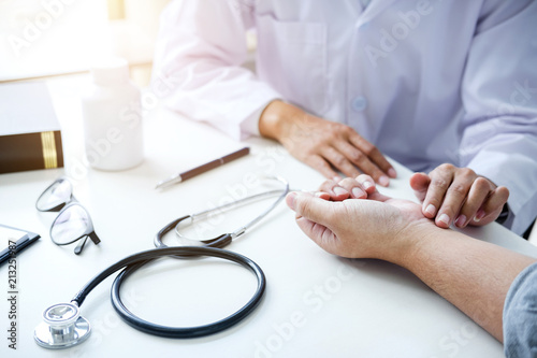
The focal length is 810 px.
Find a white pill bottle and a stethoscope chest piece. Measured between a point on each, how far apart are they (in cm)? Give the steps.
White pill bottle: pixel (112, 117), depth ≈ 102.8 cm
Stethoscope chest piece: pixel (61, 327), depth ≈ 75.7 cm
Gap in the image plane ≈ 21.6 cm
Depth gap = 102.8 − 75.7 = 27.1 cm
Total distance = √(gap in the image plane² + depth gap²) = √(21.6² + 27.1²) = 34.7 cm
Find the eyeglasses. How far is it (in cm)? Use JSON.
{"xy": [67, 215], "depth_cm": 92.5}
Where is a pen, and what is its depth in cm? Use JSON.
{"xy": [203, 168], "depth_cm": 107.4}
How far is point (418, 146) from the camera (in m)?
1.349
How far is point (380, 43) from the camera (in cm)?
124.1
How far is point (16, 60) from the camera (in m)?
1.372
